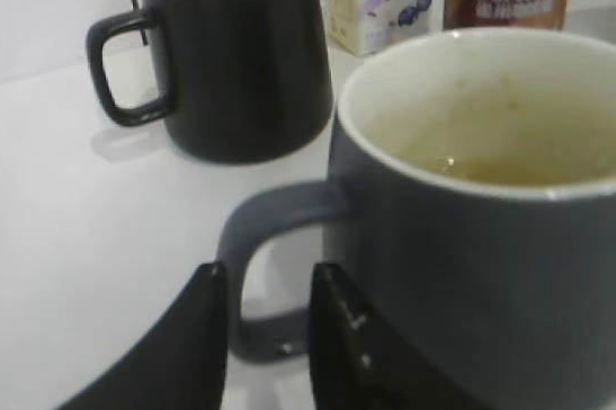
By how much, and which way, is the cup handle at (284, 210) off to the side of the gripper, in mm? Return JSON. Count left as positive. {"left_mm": -4}
